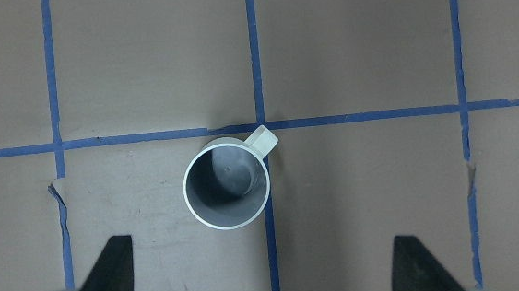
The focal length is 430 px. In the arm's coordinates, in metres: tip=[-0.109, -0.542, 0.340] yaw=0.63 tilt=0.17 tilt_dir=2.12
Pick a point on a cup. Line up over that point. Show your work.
Cup: at (227, 185)
Where the gripper would land: (236, 157)
Offset right in the image ≈ -0.012 m
Offset up in the image ≈ -0.032 m
Image right, in the arm's axes = (cos(yaw), sin(yaw)) = (cos(0.63), sin(0.63)) = (0.808, 0.589)
Image up, in the arm's axes = (-sin(yaw), cos(yaw)) = (-0.589, 0.808)
Move = offset right × image right + offset up × image up = -0.012 × (0.808, 0.589) + (-0.032) × (-0.589, 0.808) = (0.009, -0.033) m
Goal = tip + move = (-0.109, -0.542) + (0.009, -0.033) = (-0.100, -0.575) m
Length of the move = √(0.009² + (-0.033)²) = 0.034 m
Lined up before the move (within 0.02 m)? 0.034 ≥ 0.02, so no
